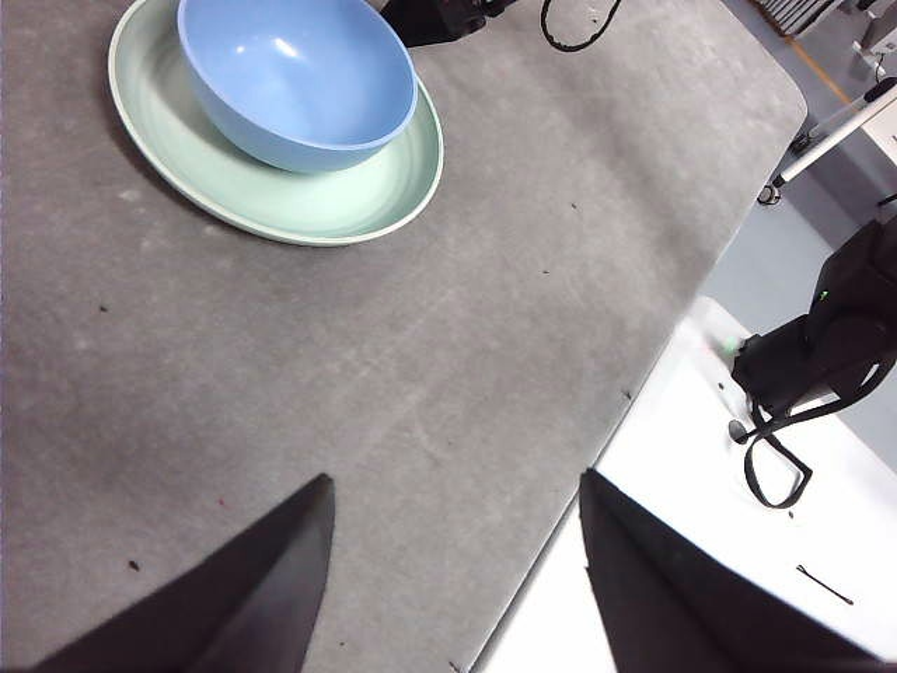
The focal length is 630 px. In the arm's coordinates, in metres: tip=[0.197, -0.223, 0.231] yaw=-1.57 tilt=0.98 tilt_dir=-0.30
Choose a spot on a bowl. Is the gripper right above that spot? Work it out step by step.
Bowl: at (296, 77)
Spot straight below the gripper: (272, 632)
Offset right in the image: about -0.040 m, ignoring height (the point only appears right of the landing spot because of the viewpoint)
Offset up in the image: about 0.328 m
Image right, in the arm's axes = (cos(yaw), sin(yaw)) = (cos(-1.57), sin(-1.57)) = (0.001, -1.000)
Image up, in the arm's axes = (-sin(yaw), cos(yaw)) = (1.000, 0.001)
Move = offset right * image right + offset up * image up = -0.040 * (0.001, -1.000) + 0.328 * (1.000, 0.001) = (0.328, 0.040) m
New position = tip + move = (0.197, -0.223) + (0.328, 0.040) = (0.525, -0.183) m
Distance to move = sqrt(0.328^2 + 0.040^2) = 0.330 m
Lined up (within 0.02 m)? 0.330 >= 0.02, so no
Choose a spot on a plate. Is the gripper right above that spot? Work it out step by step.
Plate: at (324, 196)
Spot straight below the gripper: (272, 632)
Offset right in the image: about -0.009 m, ignoring height (the point only appears right of the landing spot because of the viewpoint)
Offset up in the image: about 0.244 m
Image right, in the arm's axes = (cos(yaw), sin(yaw)) = (cos(-1.57), sin(-1.57)) = (0.001, -1.000)
Image up, in the arm's axes = (-sin(yaw), cos(yaw)) = (1.000, 0.001)
Move = offset right * image right + offset up * image up = -0.009 * (0.001, -1.000) + 0.244 * (1.000, 0.001) = (0.244, 0.009) m
New position = tip + move = (0.197, -0.223) + (0.244, 0.009) = (0.441, -0.214) m
Distance to move = sqrt(0.244^2 + 0.009^2) = 0.244 m
Lined up (within 0.02 m)? 0.244 >= 0.02, so no
